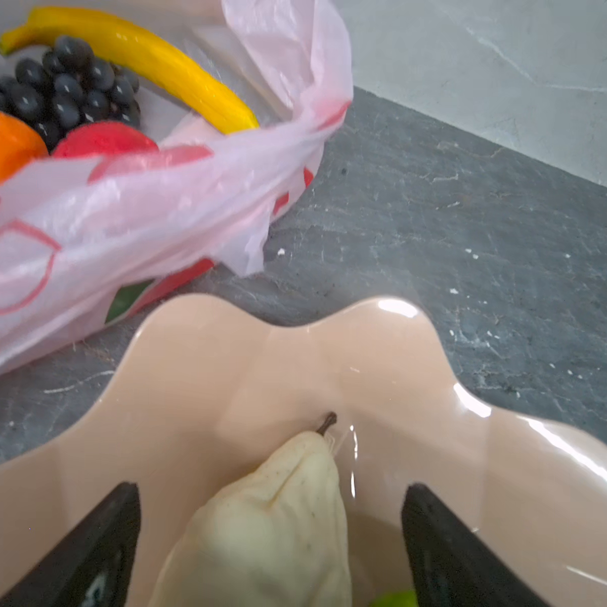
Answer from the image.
Would you need to subtract from the plastic bag located at x=9, y=272's x-coordinate to reach the centre's x?
1: no 2: yes
-> 1
To tap the yellow banana located at x=121, y=41 on the edge farthest from the gripper, which edge should the gripper aim for, left or right as seen by the camera?
1: left 2: right
-> 1
To centre the plastic bag located at x=9, y=272 by trimming the frame, which side should I trim, left or right?
1: left 2: right
-> 2
In the camera's view, shifting the gripper which way, left or right, would narrow the sideways gap to the yellow banana located at x=121, y=41?
1: left 2: right
-> 1
